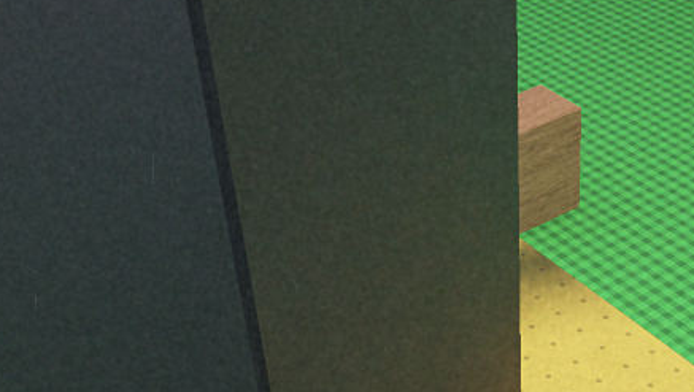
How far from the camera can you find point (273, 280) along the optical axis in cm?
49.4

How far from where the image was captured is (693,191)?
2.85 m

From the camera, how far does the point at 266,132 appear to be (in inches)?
18.44

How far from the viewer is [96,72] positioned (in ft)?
1.44

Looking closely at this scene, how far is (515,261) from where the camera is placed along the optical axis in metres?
0.91

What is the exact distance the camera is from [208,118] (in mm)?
431
